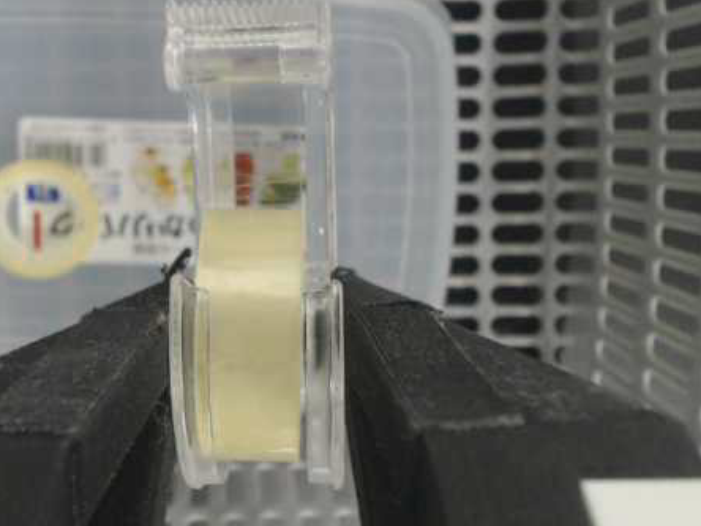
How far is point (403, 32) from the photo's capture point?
37.5 centimetres

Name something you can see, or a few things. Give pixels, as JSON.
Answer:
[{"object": "tape dispenser", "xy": [253, 245]}]

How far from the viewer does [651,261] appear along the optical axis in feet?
1.38

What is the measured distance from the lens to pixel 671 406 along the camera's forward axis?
0.42m

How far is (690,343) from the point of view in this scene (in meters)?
0.40

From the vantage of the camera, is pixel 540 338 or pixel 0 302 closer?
pixel 0 302

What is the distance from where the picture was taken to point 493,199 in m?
0.47

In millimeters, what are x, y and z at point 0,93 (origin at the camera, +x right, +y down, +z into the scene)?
(-129, -62, 362)

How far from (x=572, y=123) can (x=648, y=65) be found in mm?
55

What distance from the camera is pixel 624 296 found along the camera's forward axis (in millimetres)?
449

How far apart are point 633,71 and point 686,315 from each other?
4.08 inches

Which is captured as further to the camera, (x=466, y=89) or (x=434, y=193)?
(x=466, y=89)

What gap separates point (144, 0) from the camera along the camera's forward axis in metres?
0.36

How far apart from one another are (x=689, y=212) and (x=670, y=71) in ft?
0.19

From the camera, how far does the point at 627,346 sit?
1.459ft

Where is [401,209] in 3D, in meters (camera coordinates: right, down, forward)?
(0.019, -0.020, 0.384)

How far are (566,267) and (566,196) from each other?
0.111 feet
